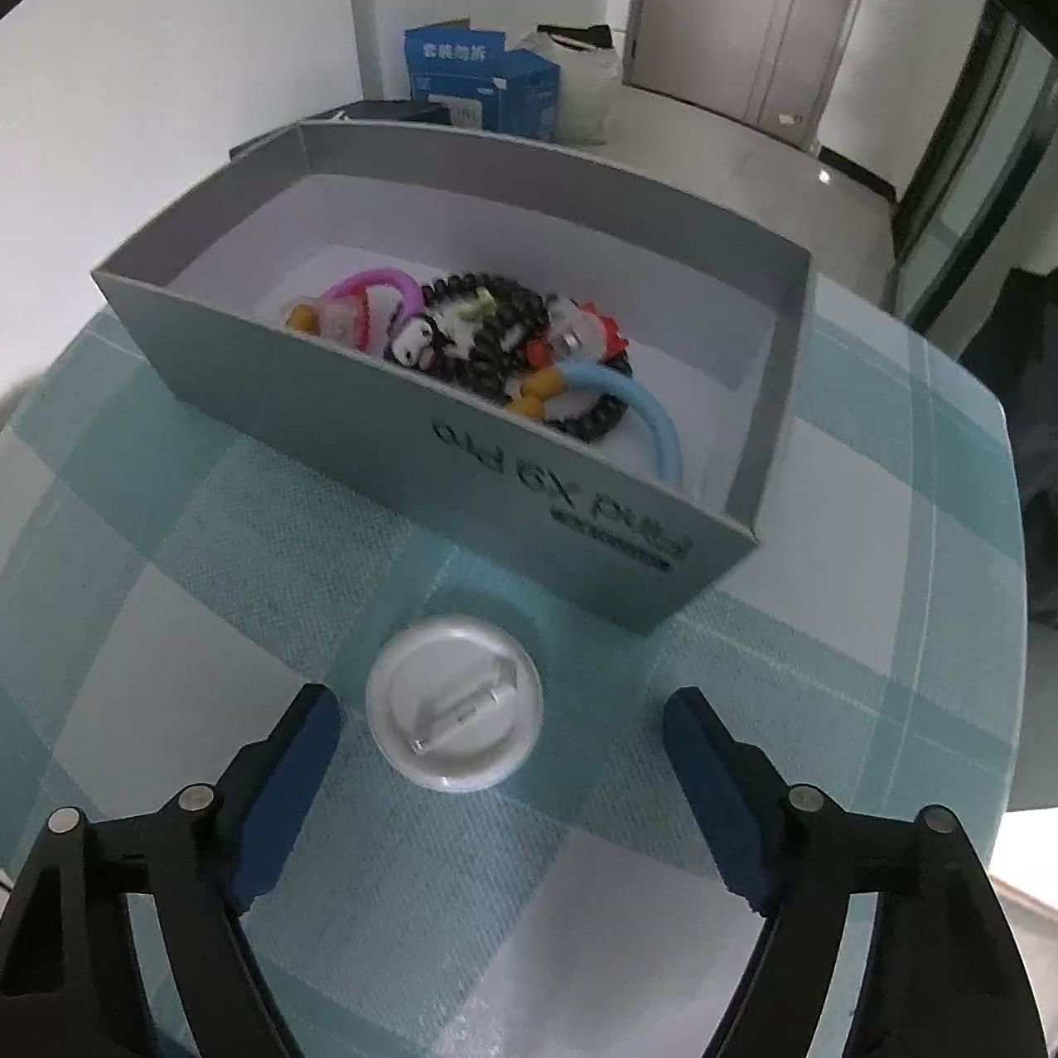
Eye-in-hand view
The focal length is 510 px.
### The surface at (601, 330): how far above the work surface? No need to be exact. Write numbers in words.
Two centimetres

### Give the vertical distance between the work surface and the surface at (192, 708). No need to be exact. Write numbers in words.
Zero centimetres

